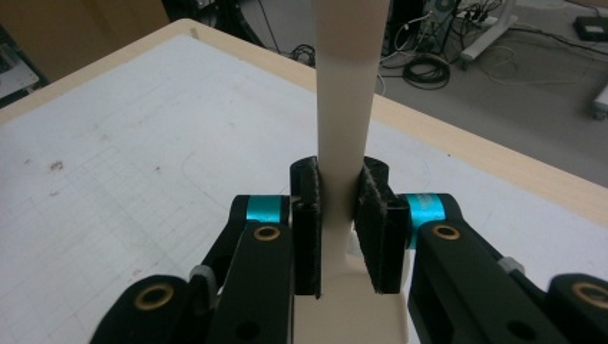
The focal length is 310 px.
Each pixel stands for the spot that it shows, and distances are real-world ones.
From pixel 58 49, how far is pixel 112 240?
1821mm

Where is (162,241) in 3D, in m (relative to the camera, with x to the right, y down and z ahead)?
(-0.159, 0.079, 0.350)

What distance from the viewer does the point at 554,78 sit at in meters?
1.450

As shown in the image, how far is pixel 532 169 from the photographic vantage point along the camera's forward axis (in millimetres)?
376

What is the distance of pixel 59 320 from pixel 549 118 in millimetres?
1659

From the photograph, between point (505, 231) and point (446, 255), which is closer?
point (446, 255)

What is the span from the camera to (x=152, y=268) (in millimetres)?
331

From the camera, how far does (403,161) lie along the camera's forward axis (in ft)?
1.291

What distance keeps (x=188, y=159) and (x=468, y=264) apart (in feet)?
1.363

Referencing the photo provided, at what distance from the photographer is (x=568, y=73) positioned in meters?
1.460

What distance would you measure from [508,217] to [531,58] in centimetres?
165.3

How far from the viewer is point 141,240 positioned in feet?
1.161

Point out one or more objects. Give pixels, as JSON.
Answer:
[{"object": "spatula", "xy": [344, 108]}]

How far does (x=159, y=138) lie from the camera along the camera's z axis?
1.511 feet

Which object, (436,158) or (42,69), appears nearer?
(436,158)

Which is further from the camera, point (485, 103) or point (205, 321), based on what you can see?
point (485, 103)

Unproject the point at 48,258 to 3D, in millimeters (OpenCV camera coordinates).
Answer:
(-289, 99, 349)

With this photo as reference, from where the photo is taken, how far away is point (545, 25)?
5.687 feet
